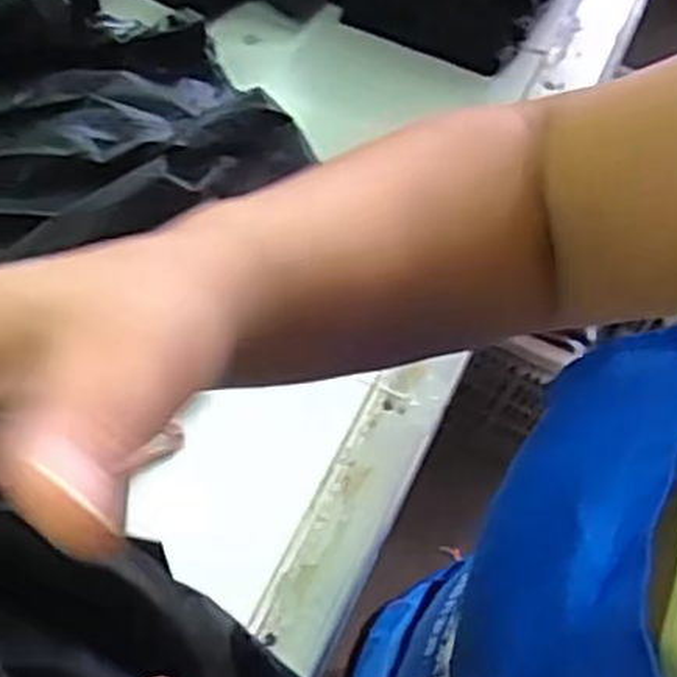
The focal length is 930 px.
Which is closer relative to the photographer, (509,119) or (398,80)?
(509,119)

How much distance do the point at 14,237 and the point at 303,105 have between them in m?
0.32

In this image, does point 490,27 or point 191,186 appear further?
point 490,27

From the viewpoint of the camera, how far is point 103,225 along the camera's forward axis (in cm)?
64.5

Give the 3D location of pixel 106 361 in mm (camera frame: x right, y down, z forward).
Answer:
(-44, 4, 171)

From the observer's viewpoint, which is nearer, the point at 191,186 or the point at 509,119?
the point at 509,119

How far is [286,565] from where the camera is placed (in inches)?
23.41

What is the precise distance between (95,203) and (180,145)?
3.03 inches

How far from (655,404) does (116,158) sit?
49.1cm

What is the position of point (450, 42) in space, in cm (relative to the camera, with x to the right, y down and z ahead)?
(9.8, -27.0, 87.4)

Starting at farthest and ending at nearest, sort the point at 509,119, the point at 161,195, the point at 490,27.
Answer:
the point at 490,27 → the point at 161,195 → the point at 509,119

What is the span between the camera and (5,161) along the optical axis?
64.0cm

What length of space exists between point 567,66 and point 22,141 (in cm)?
53.1

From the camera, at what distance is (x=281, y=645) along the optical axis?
0.57 meters

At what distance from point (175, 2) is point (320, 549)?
1.880 ft

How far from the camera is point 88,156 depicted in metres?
0.66

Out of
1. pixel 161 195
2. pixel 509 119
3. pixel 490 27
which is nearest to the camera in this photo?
pixel 509 119

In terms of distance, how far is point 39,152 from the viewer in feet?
2.13

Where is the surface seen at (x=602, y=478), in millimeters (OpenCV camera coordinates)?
(72, 39, 271)

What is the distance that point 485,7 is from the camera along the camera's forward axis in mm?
836

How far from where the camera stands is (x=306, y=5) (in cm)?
90.5

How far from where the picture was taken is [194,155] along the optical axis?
26.36 inches

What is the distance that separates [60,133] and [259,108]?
0.491ft
